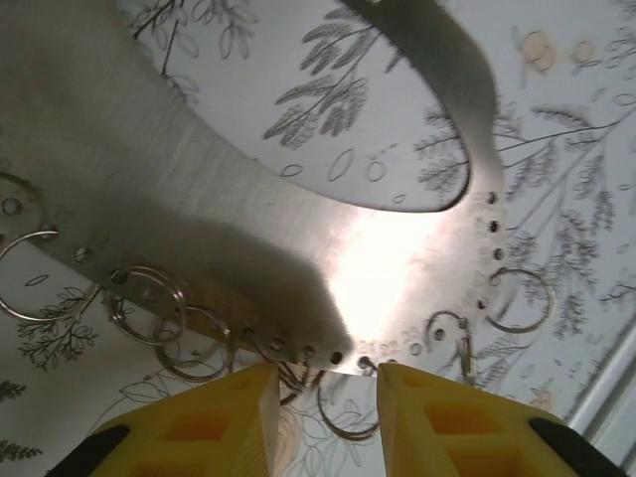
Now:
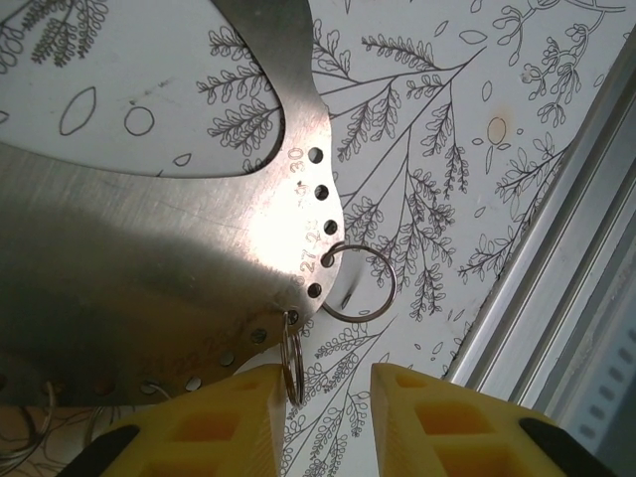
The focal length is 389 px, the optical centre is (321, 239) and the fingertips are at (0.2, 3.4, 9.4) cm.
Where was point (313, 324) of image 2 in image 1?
[477, 331]
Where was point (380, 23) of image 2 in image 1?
[547, 94]
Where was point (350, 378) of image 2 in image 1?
[500, 381]
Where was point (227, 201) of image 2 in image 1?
[427, 230]
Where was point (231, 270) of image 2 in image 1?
[425, 282]
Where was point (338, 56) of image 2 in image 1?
[513, 121]
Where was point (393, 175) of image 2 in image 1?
[548, 214]
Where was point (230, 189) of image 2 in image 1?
[429, 221]
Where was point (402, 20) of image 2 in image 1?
[566, 90]
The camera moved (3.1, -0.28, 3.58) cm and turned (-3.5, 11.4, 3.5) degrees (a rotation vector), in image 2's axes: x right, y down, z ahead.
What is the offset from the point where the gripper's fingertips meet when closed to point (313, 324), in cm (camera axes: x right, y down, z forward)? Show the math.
Same point in image 1: (477, 331)
Lens distortion: small
With the camera's turn undone = (477, 331) rotated by (3.5, -11.4, -3.5) degrees = (396, 295)
Parallax in x = 396 - 313 = 83 px
Pixels from centre = 396 - 321 = 75 px
Depth = (focal length * move right - pixels from centre * move ahead) / parallax = (389 * 3.1 - 75 * 3.58) / 83 = (1205.9 - 268.5) / 83 = 937.4 / 83 = 11.3 cm
Right of the camera = (x - centre x) * depth / focal length = (313 - 321) * 11.3 / 389 = -0.2 cm
Down from the camera = (y - centre y) * depth / focal length = (324 - 239) * 11.3 / 389 = 2.5 cm
Offset = (right, down, depth) - fingertips = (-0.2, 2.5, 11.3) - (0.2, 3.4, 9.4) = (-0.4, -0.9, 1.9) cm
Between the fingers? no
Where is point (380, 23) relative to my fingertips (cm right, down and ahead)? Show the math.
Same point in image 1: (547, 94)
Lens distortion: small
With the camera's turn undone = (547, 94) rotated by (3.5, -11.4, -3.5) degrees = (448, 70)
Parallax in x = 448 - 380 = 68 px
Pixels from centre = 448 - 321 = 127 px
Depth = (focal length * move right - pixels from centre * move ahead) / parallax = (389 * 3.1 - 127 * 3.58) / 68 = (1205.9 - 454.66) / 68 = 751.24 / 68 = 11.0 cm
Right of the camera = (x - centre x) * depth / focal length = (380 - 321) * 11.0 / 389 = 1.7 cm
Down from the camera = (y - centre y) * depth / focal length = (23 - 239) * 11.0 / 389 = -6.1 cm
Offset = (right, down, depth) - fingertips = (1.7, -6.1, 11.0) - (0.2, 3.4, 9.4) = (1.5, -9.5, 1.6) cm
Between the fingers? no
